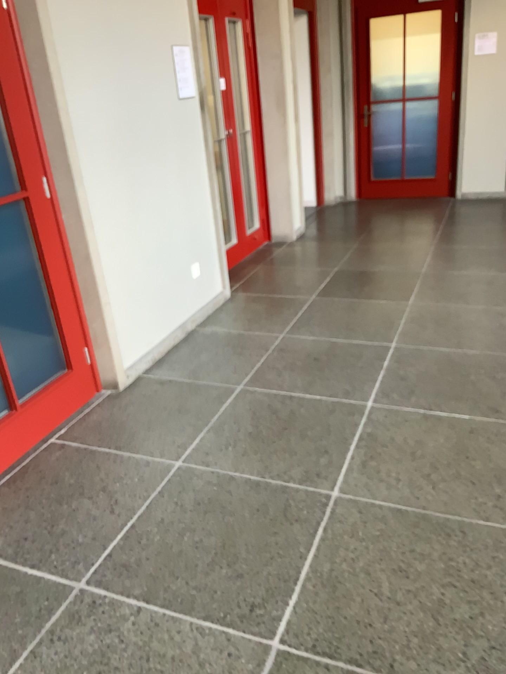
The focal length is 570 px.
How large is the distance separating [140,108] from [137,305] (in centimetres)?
110

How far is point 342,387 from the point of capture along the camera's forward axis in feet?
9.64

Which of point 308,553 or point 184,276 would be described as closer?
point 308,553

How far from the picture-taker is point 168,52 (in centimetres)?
337

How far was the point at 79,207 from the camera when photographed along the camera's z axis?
9.00 feet

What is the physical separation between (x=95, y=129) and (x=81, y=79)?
0.23 m

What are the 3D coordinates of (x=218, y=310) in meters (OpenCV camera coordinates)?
(-0.25, -0.18, 4.08)

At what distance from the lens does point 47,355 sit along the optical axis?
106 inches

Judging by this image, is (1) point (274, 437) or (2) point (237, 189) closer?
(1) point (274, 437)

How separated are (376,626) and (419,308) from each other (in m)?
2.50

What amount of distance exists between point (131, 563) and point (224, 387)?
125 cm

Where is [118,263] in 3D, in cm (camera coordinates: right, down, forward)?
(-74, -39, 308)

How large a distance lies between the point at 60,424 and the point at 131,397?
1.32 ft

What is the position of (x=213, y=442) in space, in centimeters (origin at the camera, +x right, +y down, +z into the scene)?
(-19, 49, 259)

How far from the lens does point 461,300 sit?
3.86 metres

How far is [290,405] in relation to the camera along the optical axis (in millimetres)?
2820

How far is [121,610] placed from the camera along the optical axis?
1.78m

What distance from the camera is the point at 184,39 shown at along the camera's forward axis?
3545mm

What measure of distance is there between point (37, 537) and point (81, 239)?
4.61 feet

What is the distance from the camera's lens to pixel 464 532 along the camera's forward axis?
1.96m

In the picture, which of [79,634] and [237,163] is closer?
[79,634]

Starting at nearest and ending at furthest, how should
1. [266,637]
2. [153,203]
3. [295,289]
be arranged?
[266,637] → [153,203] → [295,289]

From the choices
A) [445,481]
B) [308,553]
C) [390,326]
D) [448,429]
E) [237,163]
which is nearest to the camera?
[308,553]
